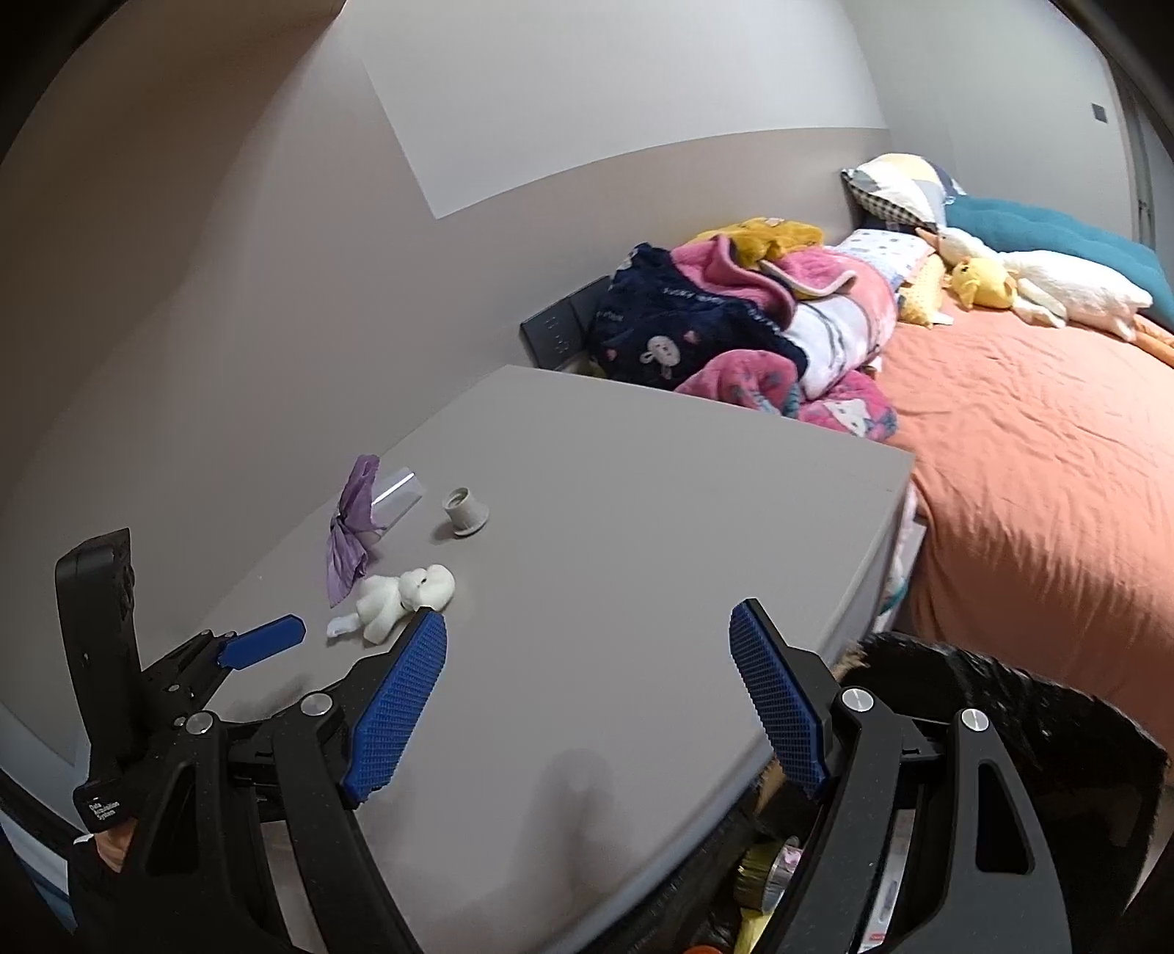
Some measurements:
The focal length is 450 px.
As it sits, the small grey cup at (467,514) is 2cm tall.
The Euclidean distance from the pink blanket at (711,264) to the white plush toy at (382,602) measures 52cm.
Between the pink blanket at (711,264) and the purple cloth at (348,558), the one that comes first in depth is the purple cloth.
